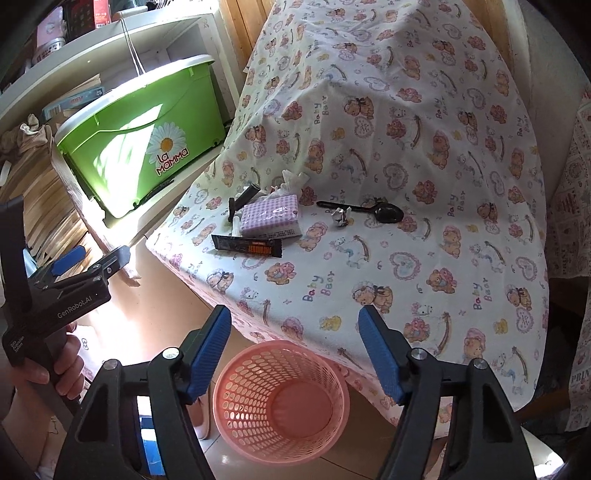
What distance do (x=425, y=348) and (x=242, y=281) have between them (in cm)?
19.5

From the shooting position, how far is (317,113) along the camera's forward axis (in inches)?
10.47

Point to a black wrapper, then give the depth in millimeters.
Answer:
(246,246), 268 millimeters

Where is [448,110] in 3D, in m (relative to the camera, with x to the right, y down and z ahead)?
(0.204, -0.183, 0.207)

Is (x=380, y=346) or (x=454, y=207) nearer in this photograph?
(x=380, y=346)

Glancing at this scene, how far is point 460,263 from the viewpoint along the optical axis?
19.3 centimetres

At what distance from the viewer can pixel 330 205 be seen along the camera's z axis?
299 mm

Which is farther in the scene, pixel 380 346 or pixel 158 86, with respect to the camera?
pixel 158 86

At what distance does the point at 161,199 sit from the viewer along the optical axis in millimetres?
435

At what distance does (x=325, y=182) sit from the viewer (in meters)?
0.304

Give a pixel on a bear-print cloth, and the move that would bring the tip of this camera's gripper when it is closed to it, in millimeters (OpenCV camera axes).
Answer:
(425, 259), offset (135, -26, 80)

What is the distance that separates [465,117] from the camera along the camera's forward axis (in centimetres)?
20.9

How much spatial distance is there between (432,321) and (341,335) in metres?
0.082

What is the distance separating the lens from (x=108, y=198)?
370 mm

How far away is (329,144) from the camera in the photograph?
0.911 feet

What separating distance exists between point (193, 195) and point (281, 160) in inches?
7.73

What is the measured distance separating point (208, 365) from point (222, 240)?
0.715 feet

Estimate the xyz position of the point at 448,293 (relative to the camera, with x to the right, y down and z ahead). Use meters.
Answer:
(0.146, 0.042, 0.176)

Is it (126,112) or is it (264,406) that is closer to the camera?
(126,112)

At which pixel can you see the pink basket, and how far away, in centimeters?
[281, 401], 49.4 centimeters
